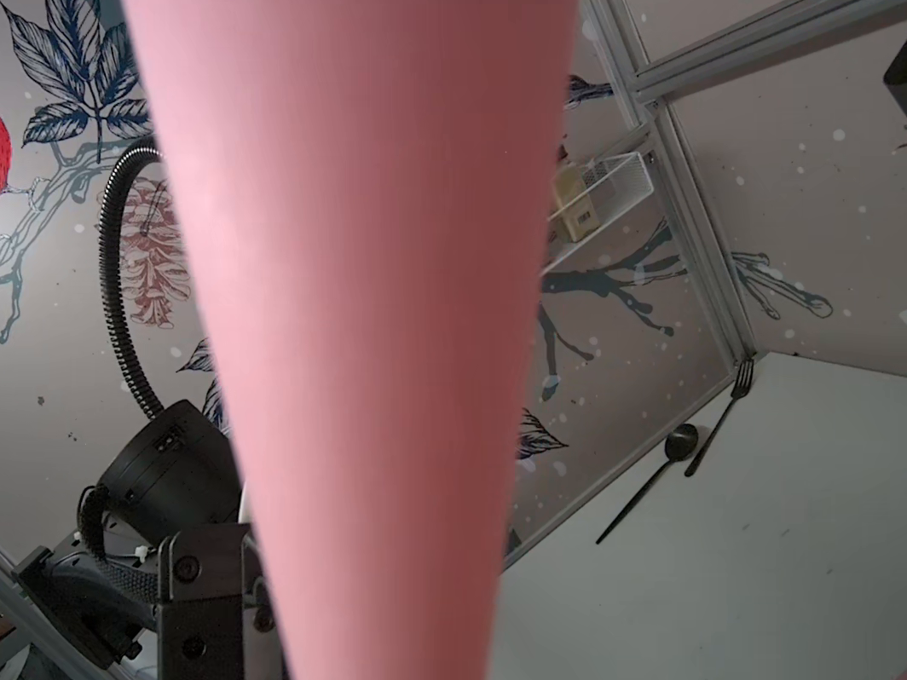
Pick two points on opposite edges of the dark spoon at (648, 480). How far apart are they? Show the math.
Actual size ≈ 20.1 cm
Edge pixels: (595, 542), (695, 427)
Size in pixels = √((695 − 595)² + (542 − 427)²) = 152 px
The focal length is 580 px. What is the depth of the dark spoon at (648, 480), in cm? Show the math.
Distance from the camera = focal length × actual size ÷ size in pixels = 580 × 20.1 ÷ 152 = 76.7 cm
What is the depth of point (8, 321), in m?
0.68
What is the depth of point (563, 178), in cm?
69.7
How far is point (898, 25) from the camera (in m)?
0.52
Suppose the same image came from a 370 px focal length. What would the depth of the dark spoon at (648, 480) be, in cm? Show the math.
Distance from the camera = focal length × actual size ÷ size in pixels = 370 × 20.1 ÷ 152 = 48.9 cm
